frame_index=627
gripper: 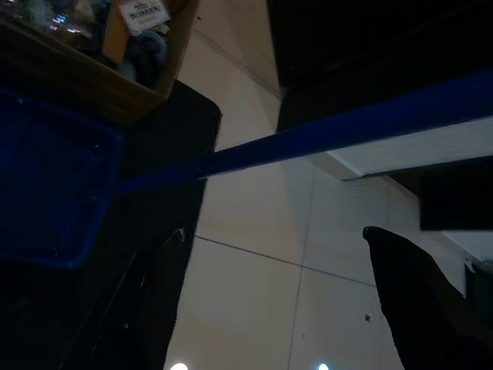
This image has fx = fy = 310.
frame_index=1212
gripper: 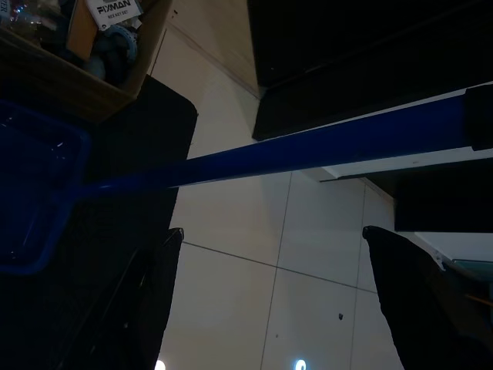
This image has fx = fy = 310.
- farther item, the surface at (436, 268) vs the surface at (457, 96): surface at (457, 96)
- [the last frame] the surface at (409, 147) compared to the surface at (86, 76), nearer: surface at (409, 147)
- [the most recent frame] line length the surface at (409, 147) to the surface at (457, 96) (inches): 0.9
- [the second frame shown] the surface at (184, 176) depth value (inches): 8.0
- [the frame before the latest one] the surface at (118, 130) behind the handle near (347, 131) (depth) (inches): 17.9
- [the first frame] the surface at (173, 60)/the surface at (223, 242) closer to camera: surface at (173, 60)
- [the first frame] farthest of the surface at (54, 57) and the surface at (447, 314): surface at (54, 57)
